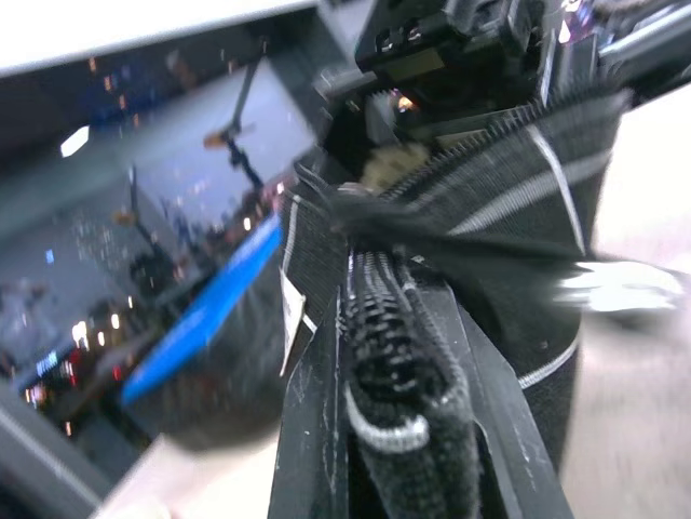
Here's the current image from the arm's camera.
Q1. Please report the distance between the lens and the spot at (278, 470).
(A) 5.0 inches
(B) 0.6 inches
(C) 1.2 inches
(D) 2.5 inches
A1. (D)

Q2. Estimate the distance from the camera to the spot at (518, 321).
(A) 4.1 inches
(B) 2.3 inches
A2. (A)

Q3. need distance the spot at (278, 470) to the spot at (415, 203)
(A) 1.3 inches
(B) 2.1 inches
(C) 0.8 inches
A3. (B)

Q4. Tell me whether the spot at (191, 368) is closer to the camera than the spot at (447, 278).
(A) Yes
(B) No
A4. (B)

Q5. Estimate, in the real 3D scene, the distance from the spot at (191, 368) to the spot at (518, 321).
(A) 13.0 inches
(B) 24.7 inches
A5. (A)

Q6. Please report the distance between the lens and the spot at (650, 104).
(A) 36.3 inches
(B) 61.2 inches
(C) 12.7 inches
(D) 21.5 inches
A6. (D)

